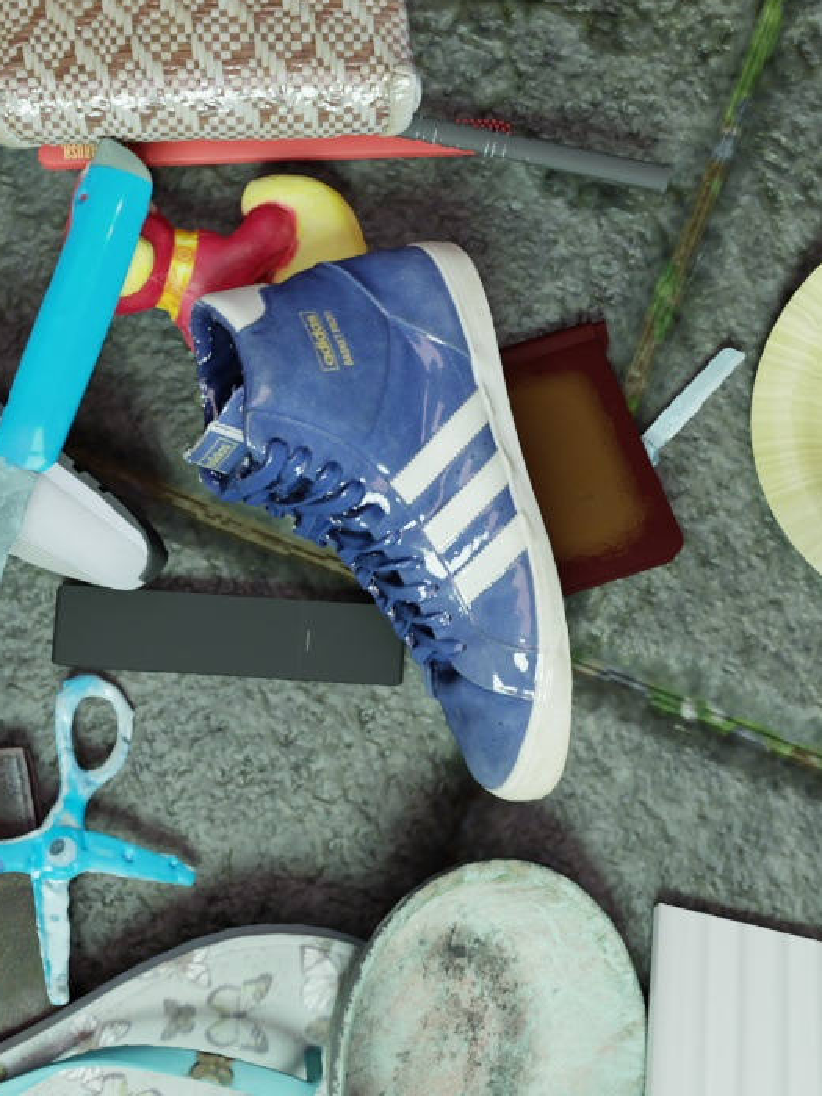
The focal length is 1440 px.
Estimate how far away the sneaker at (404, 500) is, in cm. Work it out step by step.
Edges: (376, 250), (520, 802)
Actual size parallel to the image plane: about 22.5 cm
Size in pixels = sqrt((520 - 376)^2 + (802 - 250)^2) = 570 px
Distance = focal length * actual size / size in pixels = 1440 * 22.5 / 570 = 56.8 cm
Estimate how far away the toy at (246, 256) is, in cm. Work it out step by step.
Edges: (116, 312), (339, 192)
Actual size parallel to the image plane: about 10.9 cm
Size in pixels = sqrt((339 - 116)^2 + (312 - 192)^2) = 253 px
Distance = focal length * actual size / size in pixels = 1440 * 10.9 / 253 = 62.0 cm
